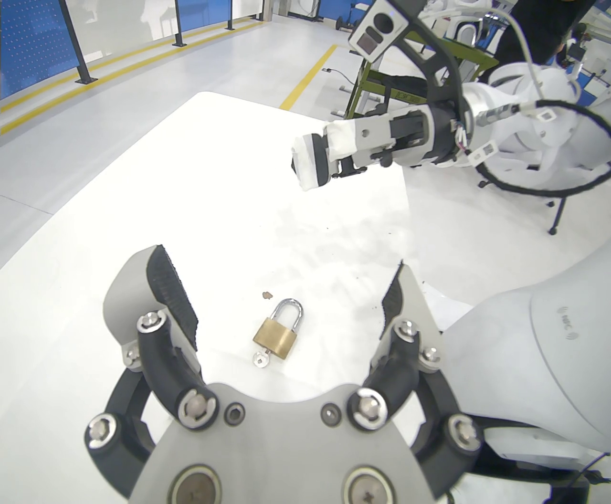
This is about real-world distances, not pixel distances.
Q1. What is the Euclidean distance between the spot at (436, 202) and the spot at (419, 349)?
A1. roughly 1.98m

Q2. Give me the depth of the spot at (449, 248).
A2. roughly 1.43m

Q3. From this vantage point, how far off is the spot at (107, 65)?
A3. roughly 1.94m

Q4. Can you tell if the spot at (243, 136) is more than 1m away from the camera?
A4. no

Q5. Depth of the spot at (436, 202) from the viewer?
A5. roughly 1.69m

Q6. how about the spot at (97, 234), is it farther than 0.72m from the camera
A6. no

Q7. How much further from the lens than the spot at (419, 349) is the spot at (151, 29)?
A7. roughly 2.07m

